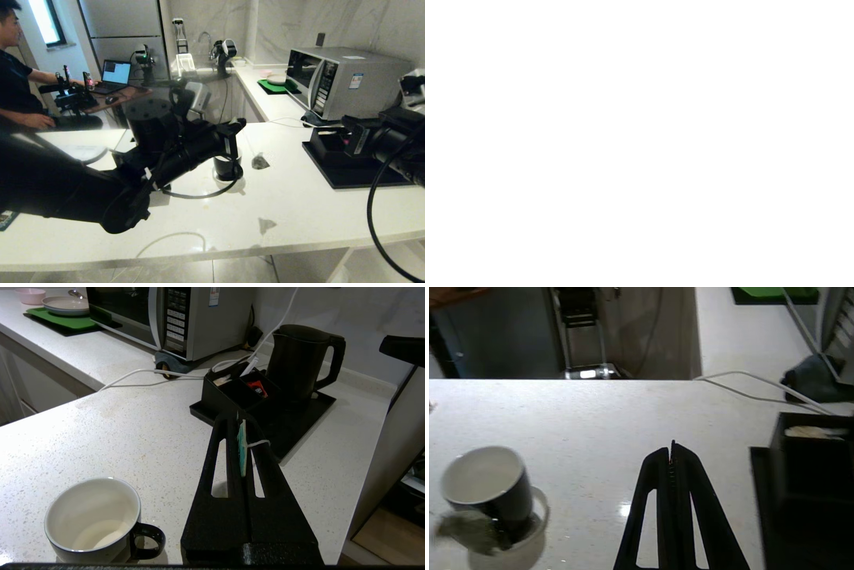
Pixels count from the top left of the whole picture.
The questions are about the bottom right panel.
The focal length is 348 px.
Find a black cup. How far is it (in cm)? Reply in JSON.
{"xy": [487, 488], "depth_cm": 36.7}
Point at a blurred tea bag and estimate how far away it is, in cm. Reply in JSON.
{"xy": [465, 529], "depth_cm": 38.0}
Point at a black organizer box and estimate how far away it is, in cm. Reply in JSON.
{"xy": [813, 465], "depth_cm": 41.1}
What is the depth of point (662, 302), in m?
1.61
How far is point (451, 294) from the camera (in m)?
1.24
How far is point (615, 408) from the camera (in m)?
0.62
